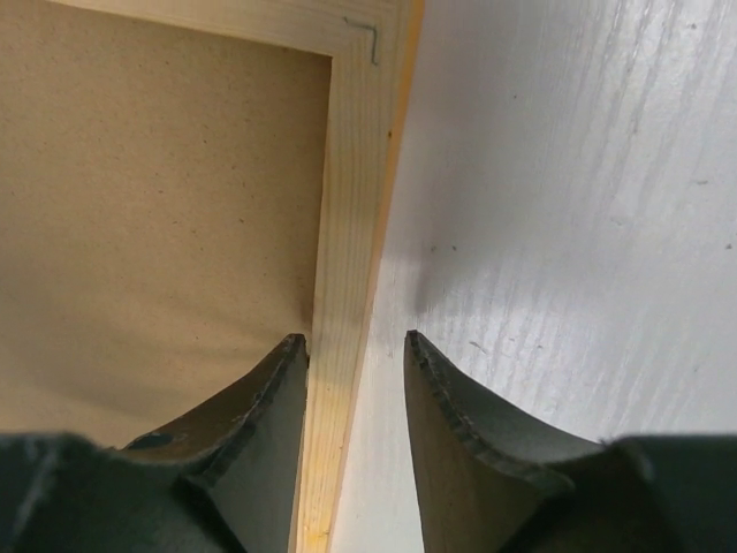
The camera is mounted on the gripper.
[request] please estimate depth for the spot at (506, 438)
Give it in inches.
[reply] About 2.9in
[request] Estimate depth: the spot at (563, 254). Give it in inches.
[reply] About 5.1in
[request] How far does the backing board seen at (100, 207) lie from the point of view of this shot, in inches?
[reply] About 6.0in
